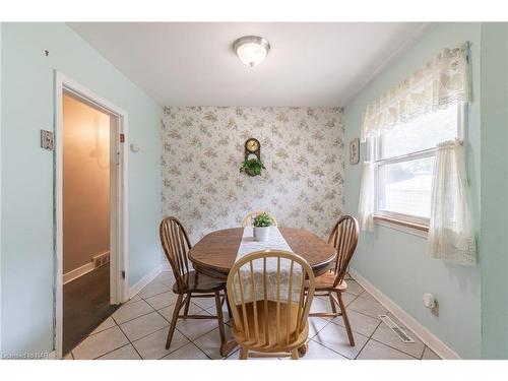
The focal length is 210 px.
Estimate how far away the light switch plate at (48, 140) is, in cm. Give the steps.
Edges: (47, 130), (47, 150)
Physical size: about 12.3 cm
Size in pixels = 150 - 130 = 20 px
Distance from the camera = focal length * physical size / size in pixels = 210 * 12.3 / 20 = 129.2 cm
